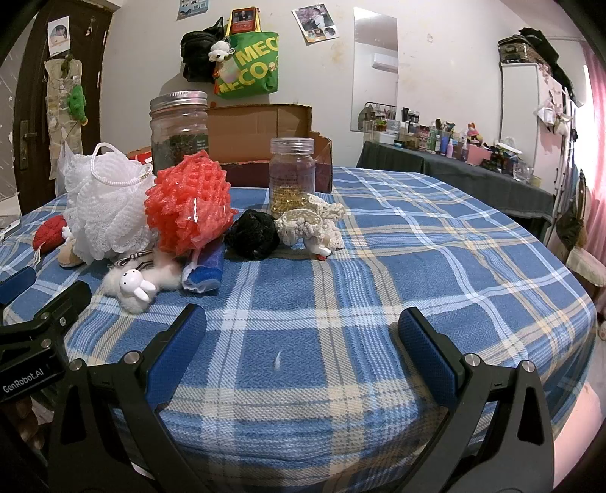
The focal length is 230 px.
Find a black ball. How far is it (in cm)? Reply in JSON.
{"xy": [253, 238], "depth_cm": 15.4}
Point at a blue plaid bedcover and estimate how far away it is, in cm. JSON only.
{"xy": [345, 413], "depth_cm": 6.6}
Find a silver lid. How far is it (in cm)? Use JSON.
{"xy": [177, 98], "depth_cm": 14.8}
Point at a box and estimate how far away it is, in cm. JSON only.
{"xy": [241, 132], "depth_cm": 49.3}
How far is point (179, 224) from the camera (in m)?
0.11
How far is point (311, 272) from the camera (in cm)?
14.8
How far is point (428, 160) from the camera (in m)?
0.70
